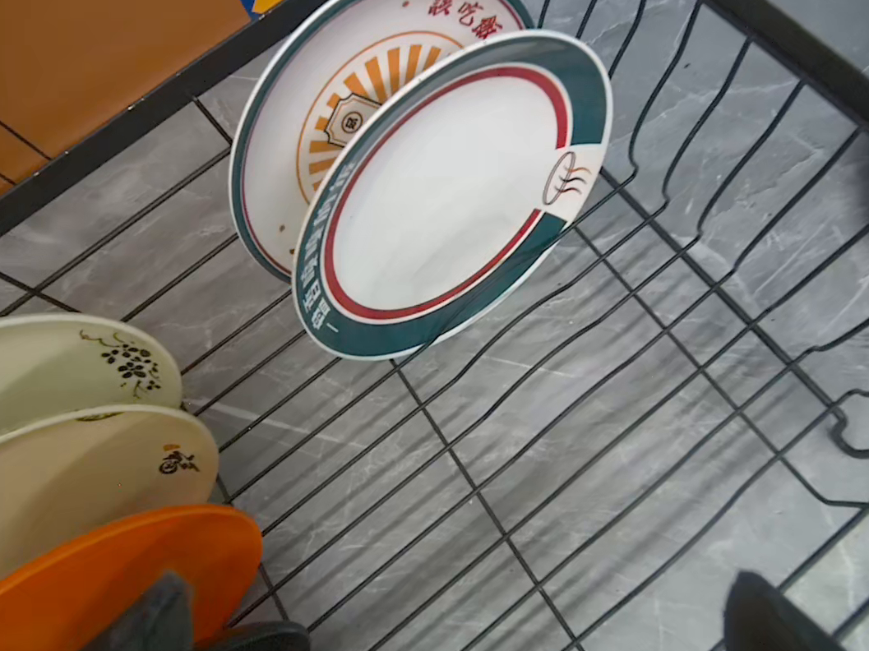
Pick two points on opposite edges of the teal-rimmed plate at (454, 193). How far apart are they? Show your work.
True size ≈ 17.2 cm
Opposite edges: (310, 335), (593, 53)
Apparent size = √((593 − 310)² + (335 − 53)²) = 400 px
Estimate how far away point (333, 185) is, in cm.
20.5
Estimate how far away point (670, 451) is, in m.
0.307
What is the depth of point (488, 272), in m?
0.334
